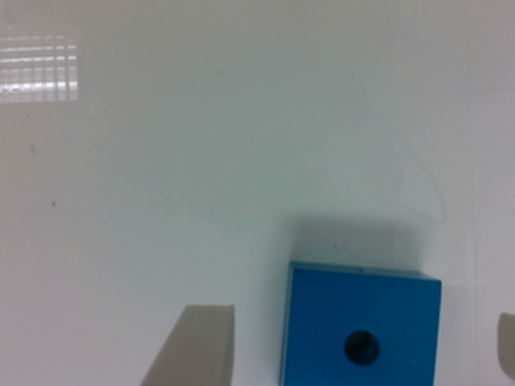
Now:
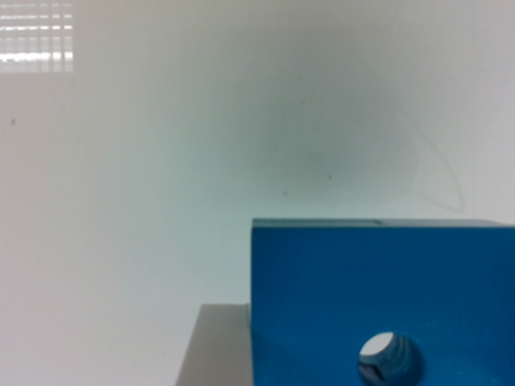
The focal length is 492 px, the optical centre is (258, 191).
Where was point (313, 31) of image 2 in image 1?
[318, 119]
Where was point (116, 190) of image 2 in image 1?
[148, 261]
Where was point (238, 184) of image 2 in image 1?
[256, 253]
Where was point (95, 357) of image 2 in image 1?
out of view
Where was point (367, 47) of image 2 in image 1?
[367, 132]
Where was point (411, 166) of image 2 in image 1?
[408, 235]
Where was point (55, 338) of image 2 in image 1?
out of view
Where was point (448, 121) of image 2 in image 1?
[440, 195]
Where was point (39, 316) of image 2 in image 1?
[81, 375]
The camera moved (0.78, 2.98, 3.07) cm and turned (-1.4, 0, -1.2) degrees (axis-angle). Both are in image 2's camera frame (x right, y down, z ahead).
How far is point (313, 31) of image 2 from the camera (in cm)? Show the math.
Match in image 1: (318, 119)
Lens distortion: small
Without the rotation = (318, 119) rotated by (1.4, 0, 1.2) degrees = (320, 108)
Shift in y = 108 − 31 = 77 px
Pixels from centre = 108 − 191 = -83 px
Depth = (focal length × move down − pixels from centre × move ahead) ÷ shift = (492 × 2.98 − (-83) × 3.07) ÷ 77 = (1466.16 − (-254.81)) ÷ 77 = 1720.97 ÷ 77 = 22.4 cm
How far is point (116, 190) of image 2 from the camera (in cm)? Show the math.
Match in image 1: (148, 261)
Lens distortion: small
Without the rotation = (148, 261) rotated by (1.4, 0, 1.2) degrees = (147, 246)
Shift in y = 246 − 190 = 56 px
Pixels from centre = 246 − 191 = 55 px
Depth = (focal length × move down − pixels from centre × move ahead) ÷ shift = (492 × 2.98 − 55 × 3.07) ÷ 56 = (1466.16 − 168.85) ÷ 56 = 1297.31 ÷ 56 = 23.2 cm
